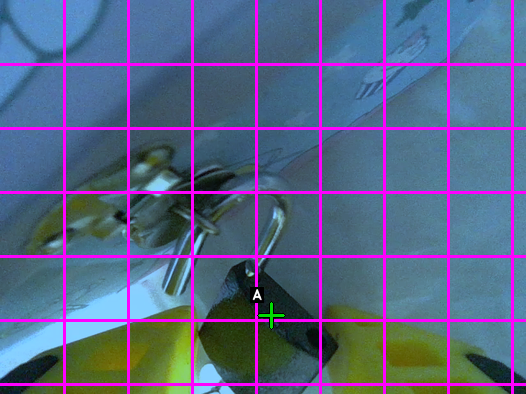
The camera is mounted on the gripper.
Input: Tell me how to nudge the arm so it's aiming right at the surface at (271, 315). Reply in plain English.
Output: That's 1 mm right and 16 mm up.
